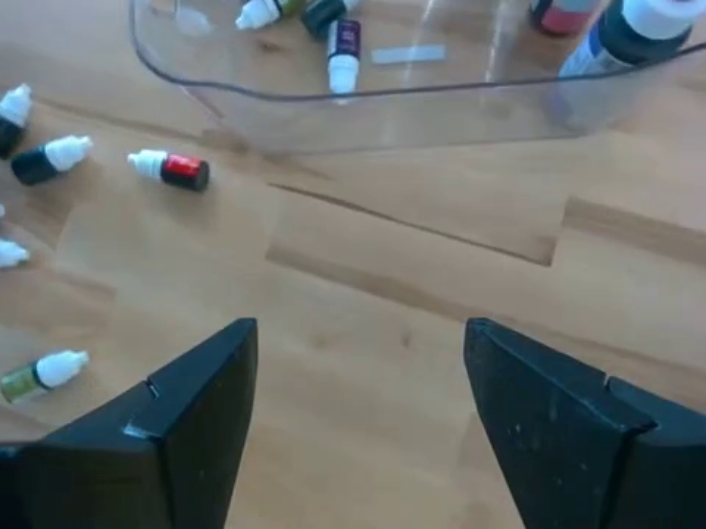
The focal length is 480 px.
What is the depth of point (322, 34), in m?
0.29
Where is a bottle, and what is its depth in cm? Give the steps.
Location: (33, 379)
Endpoints: (1, 392), (87, 357)
Apparent size = sqrt((87 - 1)**2 + (392 - 357)**2) = 93 px
True size ~ 4.9 cm
Depth = focal length * true size / apparent size = 480 * 4.9 / 93 = 25.3 cm
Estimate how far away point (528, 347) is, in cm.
8.7
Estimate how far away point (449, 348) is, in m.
0.27
